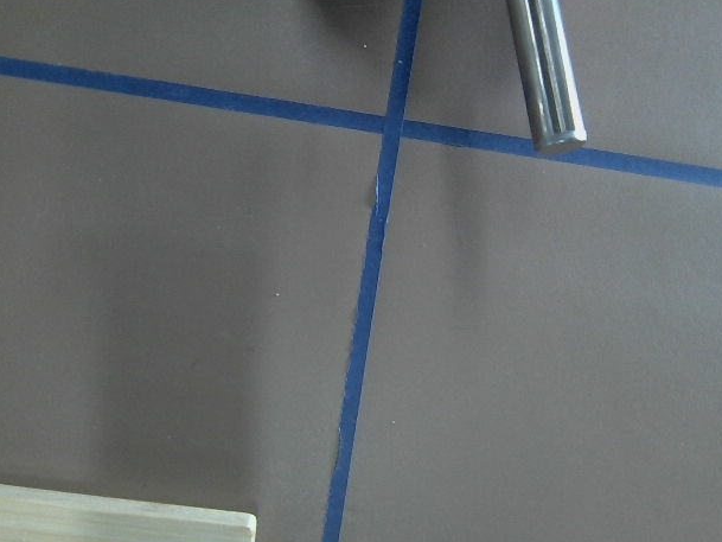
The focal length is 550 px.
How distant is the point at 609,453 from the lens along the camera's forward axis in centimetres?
33.0

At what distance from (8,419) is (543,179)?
33.6 cm

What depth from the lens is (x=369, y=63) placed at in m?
0.31

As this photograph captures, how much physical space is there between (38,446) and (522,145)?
32.7cm

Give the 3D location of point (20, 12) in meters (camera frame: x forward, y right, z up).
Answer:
(0.296, -0.186, 0.141)

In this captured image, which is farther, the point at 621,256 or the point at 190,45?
the point at 621,256

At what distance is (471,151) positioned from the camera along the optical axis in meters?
0.31

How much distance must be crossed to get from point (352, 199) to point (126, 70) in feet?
0.47

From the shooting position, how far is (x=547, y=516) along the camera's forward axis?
33.1 cm

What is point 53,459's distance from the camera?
12.41 inches

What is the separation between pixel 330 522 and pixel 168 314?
154mm

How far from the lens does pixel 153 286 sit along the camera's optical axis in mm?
310

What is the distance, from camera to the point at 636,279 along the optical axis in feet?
1.06

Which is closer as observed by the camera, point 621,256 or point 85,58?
point 85,58

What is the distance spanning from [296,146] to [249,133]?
1.08 inches

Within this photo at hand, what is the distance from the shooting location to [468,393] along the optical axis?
0.32 meters

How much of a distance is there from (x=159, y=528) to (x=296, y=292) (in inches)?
6.01

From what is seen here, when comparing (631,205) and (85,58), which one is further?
(631,205)

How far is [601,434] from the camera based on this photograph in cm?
32.9

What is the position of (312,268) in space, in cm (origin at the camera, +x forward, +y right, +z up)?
(31.4, -2.8, 0.1)

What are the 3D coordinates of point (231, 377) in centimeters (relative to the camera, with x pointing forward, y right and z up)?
(31.6, -7.5, -6.2)
